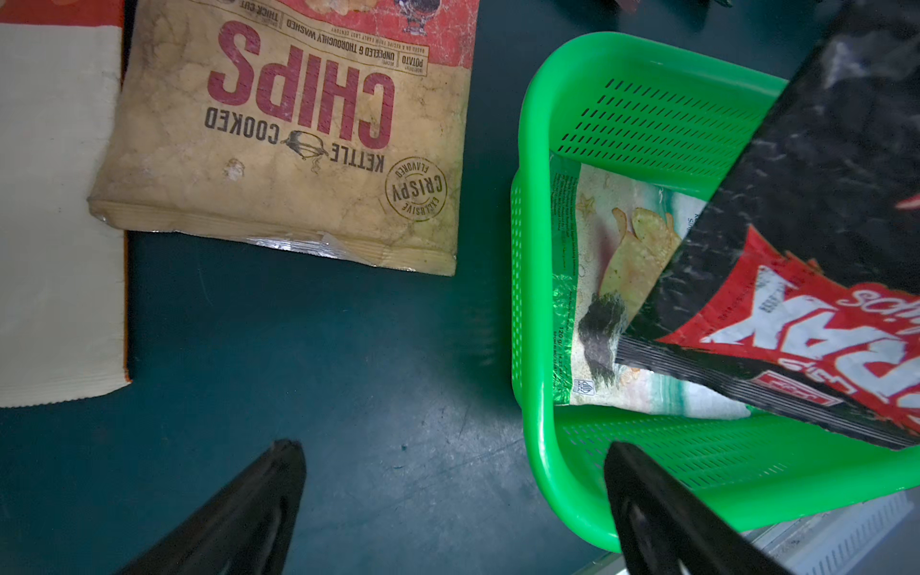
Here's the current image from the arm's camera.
distance, fingertips to the green basket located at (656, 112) (cm) = 24.1
finger-to-tan CHIPS bag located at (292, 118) gap (cm) = 21.3
